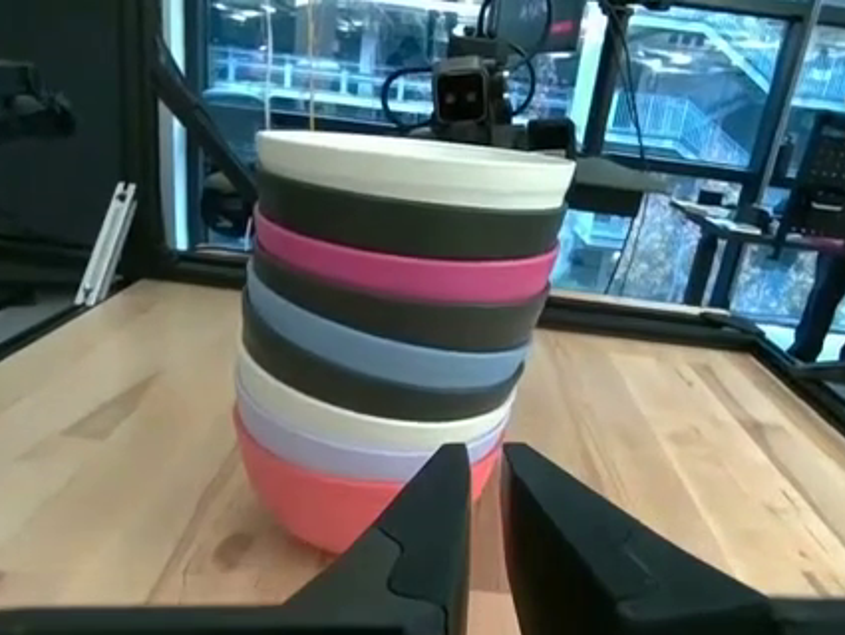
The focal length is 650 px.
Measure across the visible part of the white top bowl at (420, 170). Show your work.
Physical size ~ 13.1 cm
Edges: (259, 153), (568, 186)
Size in pixels = sqrt((568 - 259)**2 + (186 - 153)**2) = 311 px
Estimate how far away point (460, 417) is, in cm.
29.8
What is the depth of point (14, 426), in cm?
43.6
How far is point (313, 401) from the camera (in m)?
0.28
